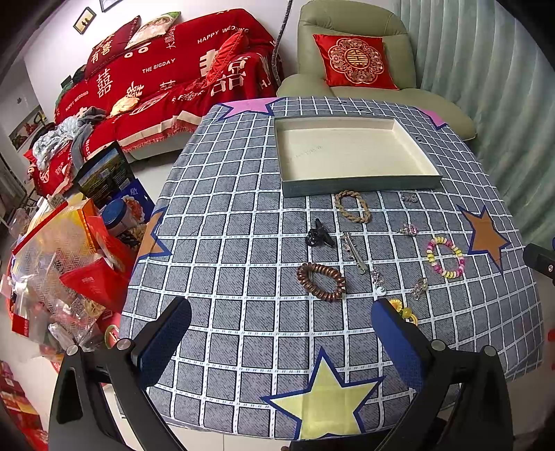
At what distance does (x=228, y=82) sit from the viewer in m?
0.78

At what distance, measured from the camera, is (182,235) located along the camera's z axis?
0.30 m

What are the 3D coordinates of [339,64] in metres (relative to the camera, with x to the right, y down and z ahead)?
(0.307, -0.903, 0.816)

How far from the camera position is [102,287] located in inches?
12.64

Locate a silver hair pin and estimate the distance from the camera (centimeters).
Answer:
(352, 248), 26.7 centimeters

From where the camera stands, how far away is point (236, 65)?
0.73m

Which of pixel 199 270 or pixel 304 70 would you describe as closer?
pixel 199 270

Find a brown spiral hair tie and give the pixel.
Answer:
(321, 281)

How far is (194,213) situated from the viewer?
324 millimetres

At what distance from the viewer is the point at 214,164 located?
390 mm

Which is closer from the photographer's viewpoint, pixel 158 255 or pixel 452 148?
pixel 158 255

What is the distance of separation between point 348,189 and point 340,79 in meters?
0.95

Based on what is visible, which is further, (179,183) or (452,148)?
(452,148)

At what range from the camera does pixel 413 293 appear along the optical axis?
8.97 inches

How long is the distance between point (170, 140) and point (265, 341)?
126.6 centimetres

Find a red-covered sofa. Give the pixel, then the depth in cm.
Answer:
(167, 76), 110.5 cm

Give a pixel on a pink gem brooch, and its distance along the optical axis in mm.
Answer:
(408, 230), 275 mm

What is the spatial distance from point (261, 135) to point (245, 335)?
0.39m

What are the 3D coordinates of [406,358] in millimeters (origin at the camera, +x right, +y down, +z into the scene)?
(50, 48, 65)

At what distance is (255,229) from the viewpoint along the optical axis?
29.9 cm

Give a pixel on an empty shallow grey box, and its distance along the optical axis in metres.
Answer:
(357,186), 0.307 metres

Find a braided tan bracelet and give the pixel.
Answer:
[353, 205]

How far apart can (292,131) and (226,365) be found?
444 millimetres
